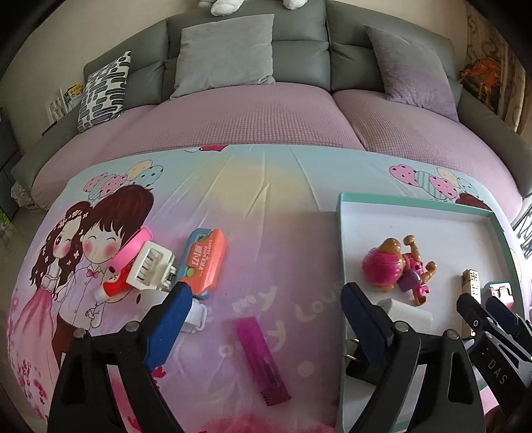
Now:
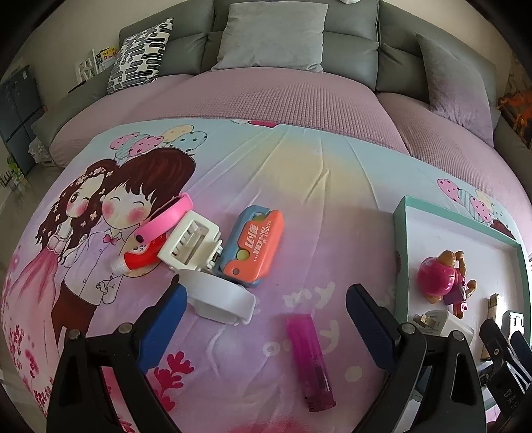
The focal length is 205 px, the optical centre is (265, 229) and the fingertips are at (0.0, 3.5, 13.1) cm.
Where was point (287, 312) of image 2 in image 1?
[235, 317]
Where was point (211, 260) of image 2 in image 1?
[166, 280]
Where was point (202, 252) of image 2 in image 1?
[159, 274]
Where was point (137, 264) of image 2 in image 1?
[114, 291]
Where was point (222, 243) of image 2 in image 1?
[175, 265]
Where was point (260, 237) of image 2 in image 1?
[204, 255]
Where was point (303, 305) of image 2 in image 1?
[249, 310]
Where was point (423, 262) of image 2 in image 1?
[367, 254]
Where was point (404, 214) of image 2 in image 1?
[340, 211]
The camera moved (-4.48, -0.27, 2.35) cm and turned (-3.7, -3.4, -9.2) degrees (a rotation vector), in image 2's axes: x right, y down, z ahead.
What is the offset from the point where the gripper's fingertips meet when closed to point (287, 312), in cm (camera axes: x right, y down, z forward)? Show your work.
In image 1: (235, 317)
Lens distortion: too large to triangulate
Estimated depth ≈ 15.1 cm
Right of the camera ≈ 1.8 cm
Down from the camera ≈ 6.5 cm
Offset = (right, down, depth) − fingertips = (1.8, 6.5, 15.1) − (0.0, 3.5, 13.1) = (1.8, 3.0, 2.0) cm
Would closing now pinch that exact spot? no
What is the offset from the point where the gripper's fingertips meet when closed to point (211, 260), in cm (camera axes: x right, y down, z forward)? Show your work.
In image 1: (166, 280)
Lens distortion: too large to triangulate
Estimated depth ≈ 16.1 cm
Right of the camera = (x − centre x) × depth ÷ focal length = (211 − 265) × 16.1 ÷ 205 = -4.2 cm
Down from the camera = (y − centre y) × depth ÷ focal length = (260 − 229) × 16.1 ÷ 205 = 2.4 cm
Offset = (right, down, depth) − fingertips = (-4.2, 2.4, 16.1) − (0.0, 3.5, 13.1) = (-4.2, -1.1, 3.0) cm
Would closing now pinch that exact spot? no
